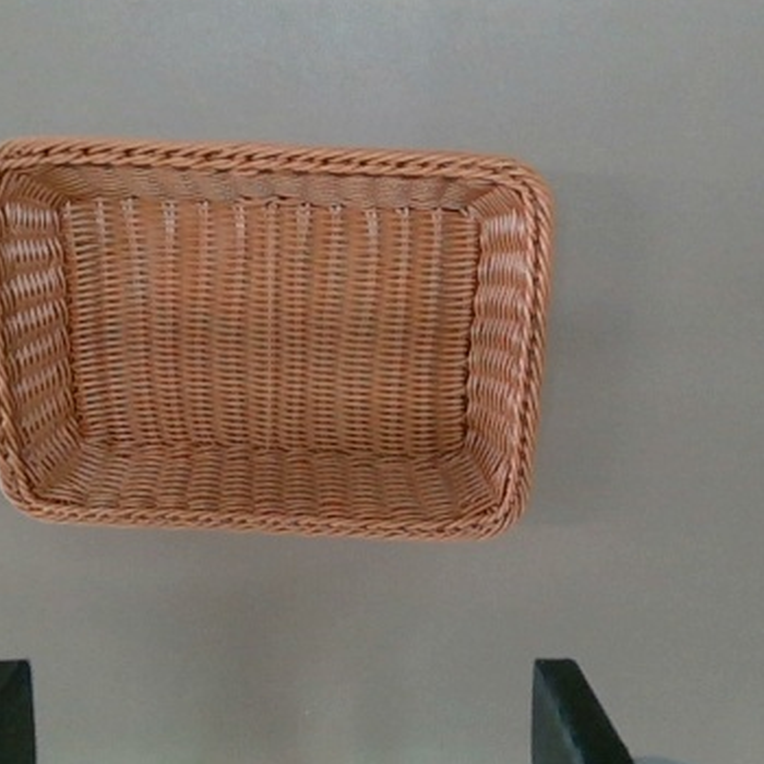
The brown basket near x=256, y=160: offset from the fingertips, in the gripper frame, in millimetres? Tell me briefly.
It's 37 mm left, 146 mm up and 327 mm forward.
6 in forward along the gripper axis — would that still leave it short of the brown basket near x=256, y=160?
Yes.
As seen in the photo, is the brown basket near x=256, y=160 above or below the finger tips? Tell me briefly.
The brown basket near x=256, y=160 appears above the finger tips in the photo.
